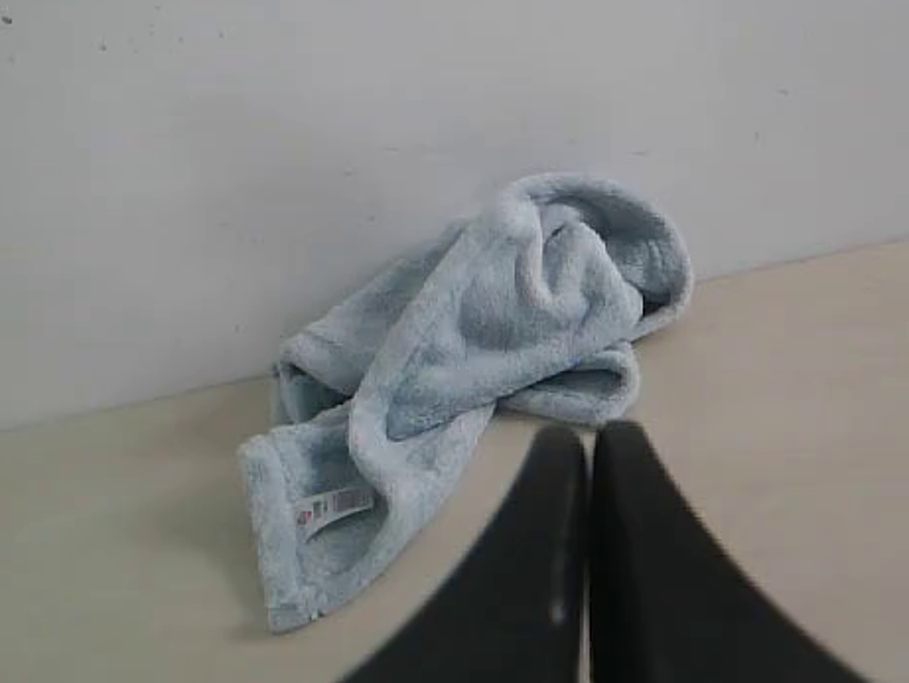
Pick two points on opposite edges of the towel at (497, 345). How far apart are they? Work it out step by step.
Actual size ≈ 30.7 cm
Edges: (250, 513), (672, 228)
Apparent size = √((672 - 250)² + (513 - 228)²) = 509 px
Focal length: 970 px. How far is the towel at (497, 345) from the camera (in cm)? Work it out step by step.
Depth = focal length · actual size / apparent size = 970 · 30.7 / 509 = 58.5 cm
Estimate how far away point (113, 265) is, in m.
0.764
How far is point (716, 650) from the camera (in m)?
0.071
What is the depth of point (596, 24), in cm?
63.9
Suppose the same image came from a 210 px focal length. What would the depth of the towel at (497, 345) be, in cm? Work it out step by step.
Depth = focal length · actual size / apparent size = 210 · 30.7 / 509 = 12.7 cm
